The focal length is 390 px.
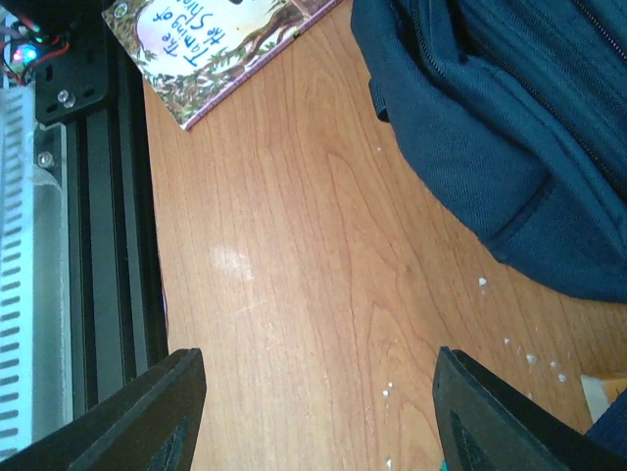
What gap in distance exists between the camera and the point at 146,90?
28.7cm

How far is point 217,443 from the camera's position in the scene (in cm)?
21.5

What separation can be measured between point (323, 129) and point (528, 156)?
12.5cm

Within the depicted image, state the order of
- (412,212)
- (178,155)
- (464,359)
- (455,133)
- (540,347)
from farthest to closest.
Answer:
(178,155)
(412,212)
(540,347)
(455,133)
(464,359)

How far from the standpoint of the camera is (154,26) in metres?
0.285

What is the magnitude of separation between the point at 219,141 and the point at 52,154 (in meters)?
0.145

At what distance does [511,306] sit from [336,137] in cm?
13.7

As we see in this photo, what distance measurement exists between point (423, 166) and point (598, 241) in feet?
0.260

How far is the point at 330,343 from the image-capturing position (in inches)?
8.31

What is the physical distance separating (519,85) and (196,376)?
161 mm

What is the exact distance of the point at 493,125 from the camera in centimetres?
15.2

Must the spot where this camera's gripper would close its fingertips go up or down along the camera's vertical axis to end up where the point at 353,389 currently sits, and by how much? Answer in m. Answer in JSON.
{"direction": "down", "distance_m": 0.048}

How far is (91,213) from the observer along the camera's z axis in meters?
0.275

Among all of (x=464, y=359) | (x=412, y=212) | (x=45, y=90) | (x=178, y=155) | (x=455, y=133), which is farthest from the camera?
(x=45, y=90)

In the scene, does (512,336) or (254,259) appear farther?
(254,259)

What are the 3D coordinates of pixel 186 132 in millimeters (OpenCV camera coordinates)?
(-89, -71, 268)

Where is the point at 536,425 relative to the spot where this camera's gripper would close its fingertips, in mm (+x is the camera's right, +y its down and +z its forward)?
(33, -5, -37)

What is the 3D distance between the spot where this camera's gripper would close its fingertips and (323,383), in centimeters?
12.1

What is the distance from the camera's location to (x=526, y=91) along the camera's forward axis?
0.523 feet

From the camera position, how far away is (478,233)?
17.3 centimetres

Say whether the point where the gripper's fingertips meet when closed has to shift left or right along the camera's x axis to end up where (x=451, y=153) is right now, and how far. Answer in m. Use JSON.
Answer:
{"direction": "right", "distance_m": 0.056}

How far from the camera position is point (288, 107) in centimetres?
25.2

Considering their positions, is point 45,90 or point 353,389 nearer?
point 353,389

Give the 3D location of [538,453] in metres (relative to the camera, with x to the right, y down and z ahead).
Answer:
(0.031, 0.030, 0.052)

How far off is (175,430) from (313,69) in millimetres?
231

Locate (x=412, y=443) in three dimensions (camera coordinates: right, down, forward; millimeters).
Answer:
(49, 104, 190)
